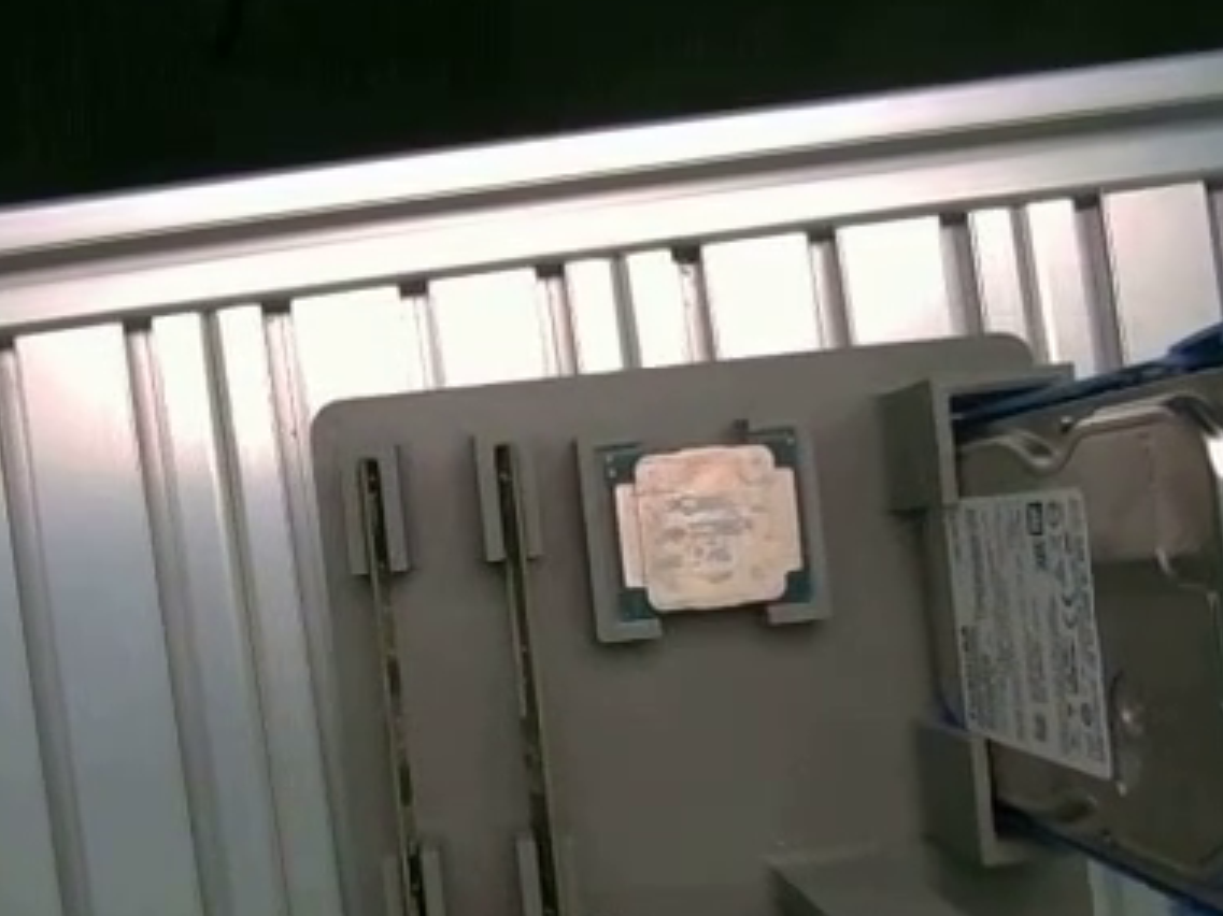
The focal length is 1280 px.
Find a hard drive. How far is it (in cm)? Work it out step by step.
Position in the image: (1166, 653)
Opposite edges: (1152, 374), (1193, 902)
Apparent size = sqrt((1193 - 1152)^2 + (902 - 374)^2) = 530 px
Physical size: about 10.2 cm
Depth = focal length * physical size / apparent size = 1280 * 10.2 / 530 = 24.6 cm
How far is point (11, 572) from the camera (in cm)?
36.3
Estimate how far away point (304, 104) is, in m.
1.19
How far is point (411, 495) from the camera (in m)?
0.36
